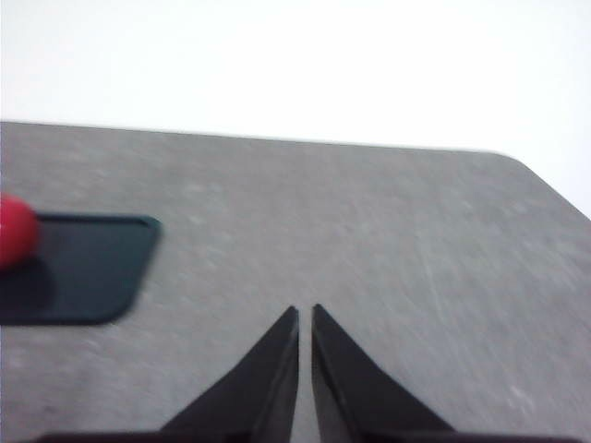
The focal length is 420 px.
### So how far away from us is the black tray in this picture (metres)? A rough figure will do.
approximately 0.40 m

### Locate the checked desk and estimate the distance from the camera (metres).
no checked desk visible

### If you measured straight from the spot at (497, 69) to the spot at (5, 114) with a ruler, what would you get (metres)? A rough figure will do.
approximately 0.83 m

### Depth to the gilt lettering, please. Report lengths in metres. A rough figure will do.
not in frame

